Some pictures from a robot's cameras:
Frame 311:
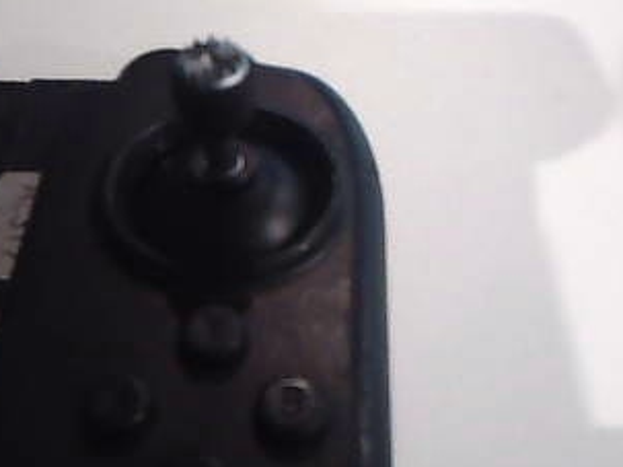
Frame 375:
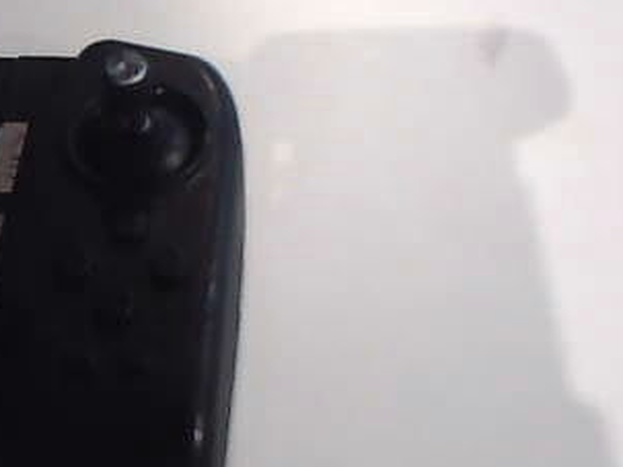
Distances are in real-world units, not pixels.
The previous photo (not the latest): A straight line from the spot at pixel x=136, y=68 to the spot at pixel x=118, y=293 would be 41 mm long.
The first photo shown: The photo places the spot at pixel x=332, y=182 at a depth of 116 mm.
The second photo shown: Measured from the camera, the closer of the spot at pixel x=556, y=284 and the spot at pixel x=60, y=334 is the spot at pixel x=60, y=334.
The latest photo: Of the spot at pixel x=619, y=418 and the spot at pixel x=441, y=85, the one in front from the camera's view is the spot at pixel x=619, y=418.
